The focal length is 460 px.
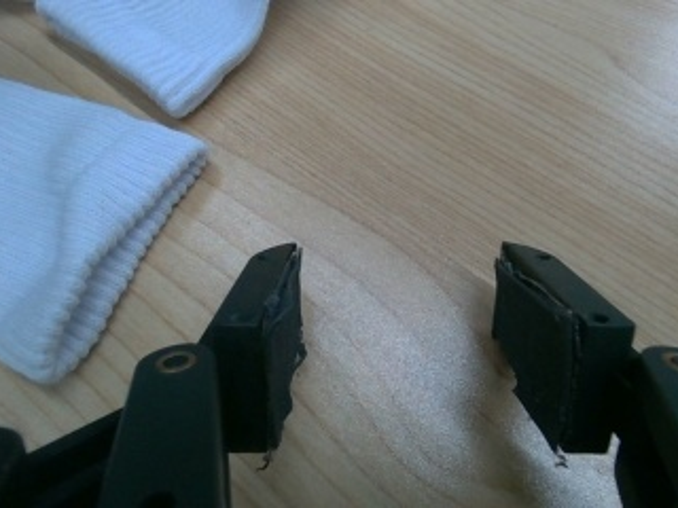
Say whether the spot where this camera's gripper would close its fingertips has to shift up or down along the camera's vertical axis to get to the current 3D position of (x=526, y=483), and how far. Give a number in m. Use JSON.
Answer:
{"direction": "down", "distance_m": 0.042}

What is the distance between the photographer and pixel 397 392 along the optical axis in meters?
0.104

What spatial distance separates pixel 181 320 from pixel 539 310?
82 millimetres

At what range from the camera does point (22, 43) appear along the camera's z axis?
15.9cm

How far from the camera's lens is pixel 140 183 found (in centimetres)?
11.7

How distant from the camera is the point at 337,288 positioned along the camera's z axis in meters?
0.116

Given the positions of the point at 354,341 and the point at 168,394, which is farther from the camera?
the point at 354,341

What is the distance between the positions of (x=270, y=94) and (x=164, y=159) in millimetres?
42

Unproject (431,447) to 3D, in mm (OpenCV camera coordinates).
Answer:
(20, 42, 99)

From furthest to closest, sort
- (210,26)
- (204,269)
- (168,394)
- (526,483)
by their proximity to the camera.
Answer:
(210,26)
(204,269)
(526,483)
(168,394)

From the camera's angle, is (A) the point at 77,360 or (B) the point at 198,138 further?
(B) the point at 198,138

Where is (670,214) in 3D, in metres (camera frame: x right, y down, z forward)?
(0.090, -0.011, 0.120)

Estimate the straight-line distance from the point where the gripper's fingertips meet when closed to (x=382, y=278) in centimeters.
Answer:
0.5

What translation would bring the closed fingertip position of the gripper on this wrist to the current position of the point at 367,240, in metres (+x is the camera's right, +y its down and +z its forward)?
(-0.006, -0.010, 0.009)

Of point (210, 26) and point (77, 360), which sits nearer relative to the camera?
point (77, 360)

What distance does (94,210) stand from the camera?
112 mm

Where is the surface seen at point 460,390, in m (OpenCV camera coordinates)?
(0.028, 0.031, 0.104)

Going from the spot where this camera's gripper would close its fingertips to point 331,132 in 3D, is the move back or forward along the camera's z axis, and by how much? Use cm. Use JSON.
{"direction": "forward", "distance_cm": 2.5}

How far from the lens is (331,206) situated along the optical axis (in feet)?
0.413

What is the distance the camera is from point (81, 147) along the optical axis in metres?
0.124

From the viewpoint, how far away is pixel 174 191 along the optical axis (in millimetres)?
126

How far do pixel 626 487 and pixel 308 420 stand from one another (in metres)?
0.062

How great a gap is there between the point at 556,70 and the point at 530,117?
0.88 inches

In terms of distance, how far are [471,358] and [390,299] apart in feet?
0.078

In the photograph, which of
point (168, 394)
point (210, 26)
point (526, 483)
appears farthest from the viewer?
point (210, 26)

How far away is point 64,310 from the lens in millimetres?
104

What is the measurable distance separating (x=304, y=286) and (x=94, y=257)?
49mm
